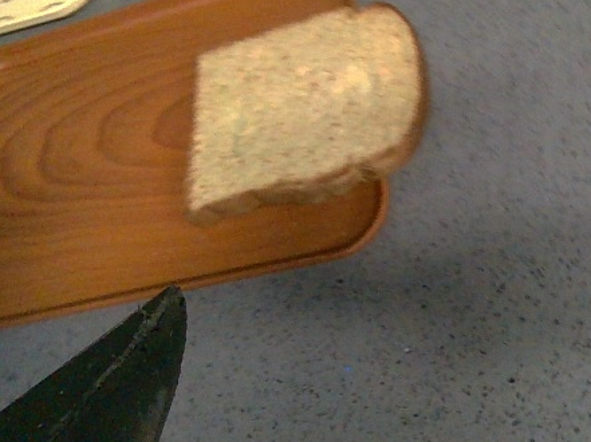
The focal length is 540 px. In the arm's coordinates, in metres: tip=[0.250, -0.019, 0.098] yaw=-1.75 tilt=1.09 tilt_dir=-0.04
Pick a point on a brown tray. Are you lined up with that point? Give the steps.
Brown tray: pixel (60, 218)
Going straight down, the gripper lands at: (472, 424)
Gap right in the image ~ -0.246 m
Gap up in the image ~ 0.123 m
Image right, in the arm's axes = (cos(yaw), sin(yaw)) = (cos(-1.75), sin(-1.75)) = (-0.178, -0.984)
Image up, in the arm's axes = (-sin(yaw), cos(yaw)) = (0.984, -0.178)
Move = gap right * image right + gap up * image up = -0.246 * (-0.178, -0.984) + 0.123 * (0.984, -0.178) = (0.165, 0.220) m
Goal = tip + move = (0.250, -0.019) + (0.165, 0.220) = (0.415, 0.201) m
Distance to move = sqrt(0.165**2 + 0.220**2) = 0.275 m
Lined up (within 0.02 m)? 0.275 >= 0.02, so no
